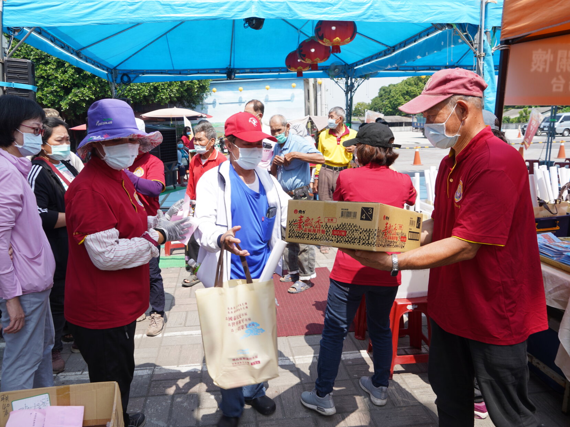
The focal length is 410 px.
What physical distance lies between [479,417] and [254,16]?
476 centimetres

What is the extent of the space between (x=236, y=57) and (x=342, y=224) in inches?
364

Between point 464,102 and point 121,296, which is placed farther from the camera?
point 121,296

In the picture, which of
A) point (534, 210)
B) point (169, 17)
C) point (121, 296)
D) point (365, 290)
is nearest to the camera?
point (121, 296)

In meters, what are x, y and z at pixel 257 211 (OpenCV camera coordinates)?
(-0.17, -0.02, 2.56)

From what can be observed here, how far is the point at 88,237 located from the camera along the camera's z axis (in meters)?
1.95

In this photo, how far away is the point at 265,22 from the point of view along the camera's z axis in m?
8.09

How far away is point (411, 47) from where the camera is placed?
879 centimetres

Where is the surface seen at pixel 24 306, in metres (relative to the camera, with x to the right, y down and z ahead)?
(-1.53, 0.55, 2.34)

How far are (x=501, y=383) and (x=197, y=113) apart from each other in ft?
47.9

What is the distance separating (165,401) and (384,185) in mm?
2209

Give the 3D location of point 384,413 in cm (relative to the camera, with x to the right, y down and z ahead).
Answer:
(69, 139, 286)

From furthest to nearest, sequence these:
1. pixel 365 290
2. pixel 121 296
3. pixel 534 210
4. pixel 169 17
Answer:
pixel 169 17
pixel 534 210
pixel 365 290
pixel 121 296

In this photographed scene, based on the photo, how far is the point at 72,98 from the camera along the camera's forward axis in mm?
20910

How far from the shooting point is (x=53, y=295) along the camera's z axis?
3477 millimetres

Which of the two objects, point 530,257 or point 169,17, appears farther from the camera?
point 169,17

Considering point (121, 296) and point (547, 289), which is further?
point (547, 289)

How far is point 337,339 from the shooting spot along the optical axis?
108 inches

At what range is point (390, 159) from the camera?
277 centimetres

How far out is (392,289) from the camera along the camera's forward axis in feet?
8.93

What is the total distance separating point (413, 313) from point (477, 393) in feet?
2.59

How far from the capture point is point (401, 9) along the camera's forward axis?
5309mm

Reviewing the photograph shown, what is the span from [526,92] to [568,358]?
112 inches
